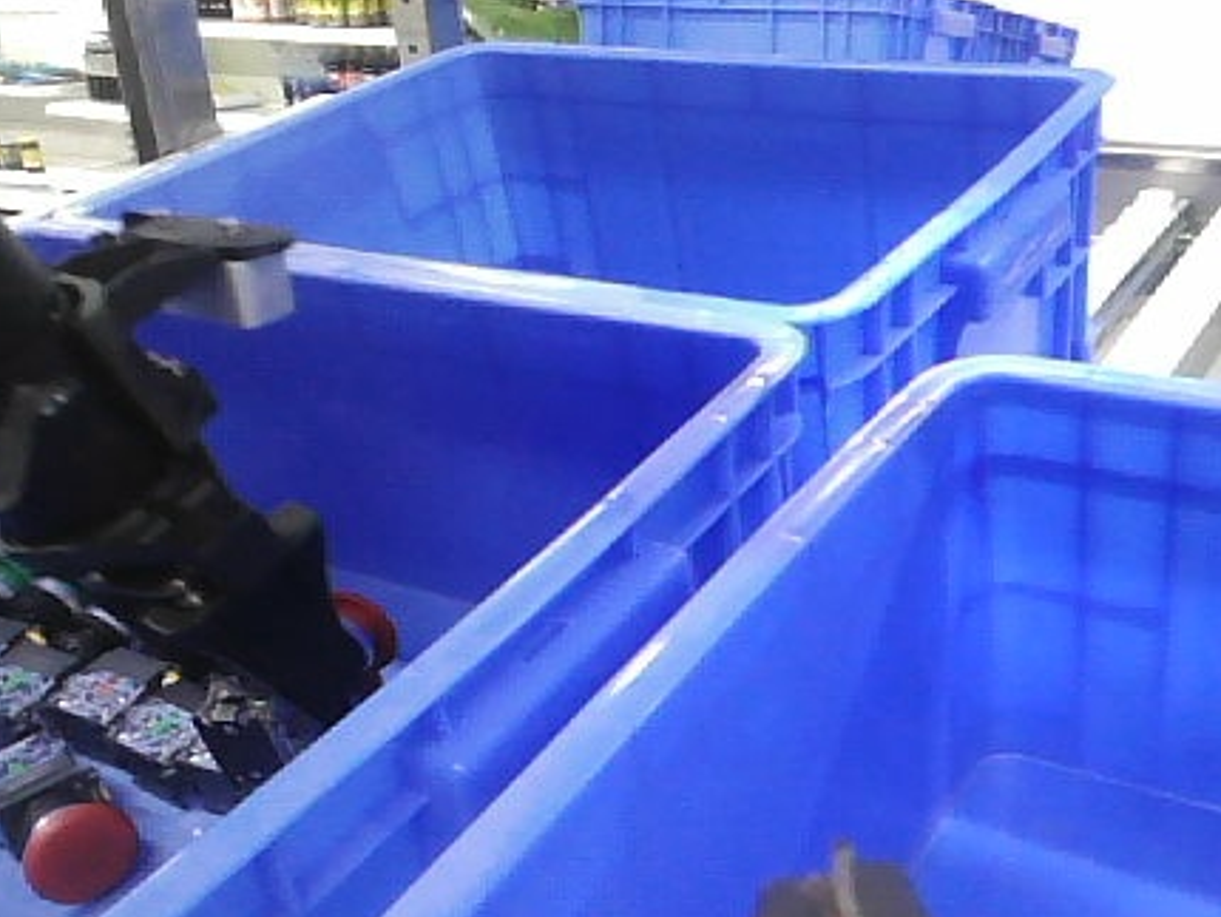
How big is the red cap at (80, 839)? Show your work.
Real size ≈ 3.5 cm
Edge pixels: (80, 804), (80, 901)
Size in pixels = 901 - 804 = 97 px
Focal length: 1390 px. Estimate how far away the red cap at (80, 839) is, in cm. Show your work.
Depth = focal length · real size / size in pixels = 1390 · 3.5 / 97 = 50.2 cm
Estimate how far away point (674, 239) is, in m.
0.870
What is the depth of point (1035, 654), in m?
0.494
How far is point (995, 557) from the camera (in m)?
0.477
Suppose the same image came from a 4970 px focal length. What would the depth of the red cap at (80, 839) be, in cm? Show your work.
Depth = focal length · real size / size in pixels = 4970 · 3.5 / 97 = 179.3 cm
